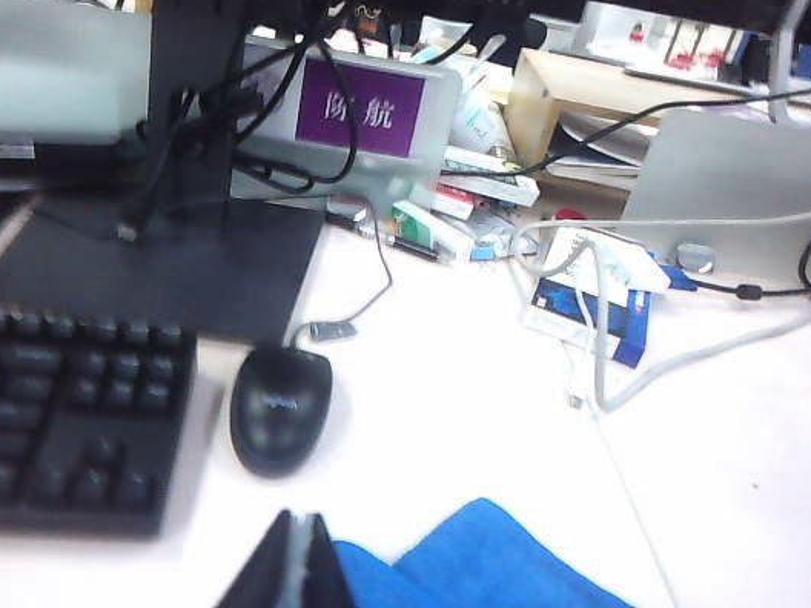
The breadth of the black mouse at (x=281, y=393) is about 57 mm.
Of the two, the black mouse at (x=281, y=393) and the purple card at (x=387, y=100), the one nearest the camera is the black mouse.
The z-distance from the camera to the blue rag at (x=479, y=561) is 376 mm.
